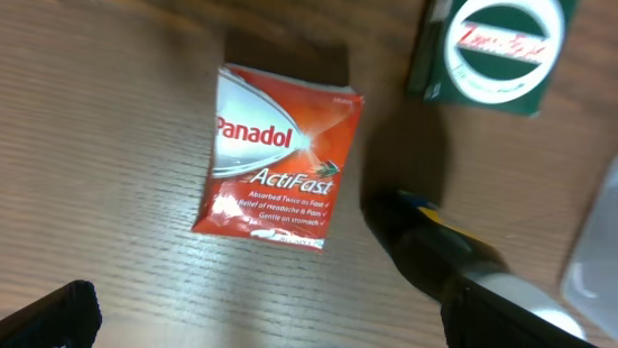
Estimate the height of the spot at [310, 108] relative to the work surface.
0.04 m
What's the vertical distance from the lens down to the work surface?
0.21 m
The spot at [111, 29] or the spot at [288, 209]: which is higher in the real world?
the spot at [288, 209]
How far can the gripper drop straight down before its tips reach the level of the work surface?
0.12 m
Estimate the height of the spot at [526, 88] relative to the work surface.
0.03 m
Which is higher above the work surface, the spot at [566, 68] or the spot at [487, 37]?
the spot at [487, 37]
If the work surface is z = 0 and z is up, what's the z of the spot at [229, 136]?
0.04 m
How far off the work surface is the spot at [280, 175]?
0.04 m
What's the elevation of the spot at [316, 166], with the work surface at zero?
0.04 m
